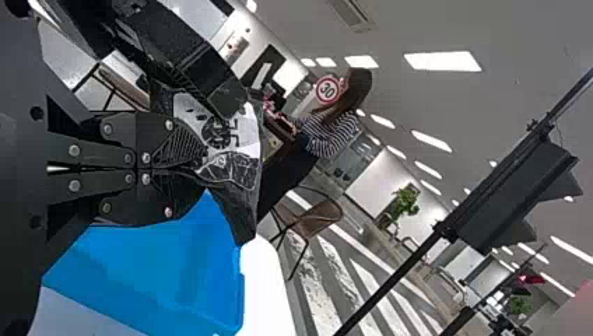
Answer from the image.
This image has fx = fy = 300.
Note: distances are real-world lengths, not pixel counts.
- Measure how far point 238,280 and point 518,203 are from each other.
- Around 1.75m
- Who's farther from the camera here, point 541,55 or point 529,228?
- Point 541,55
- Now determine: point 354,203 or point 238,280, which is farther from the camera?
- Point 354,203
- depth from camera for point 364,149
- Around 5.84m
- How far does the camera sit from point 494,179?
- Around 1.69m
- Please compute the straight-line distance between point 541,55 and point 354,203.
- Around 3.88m
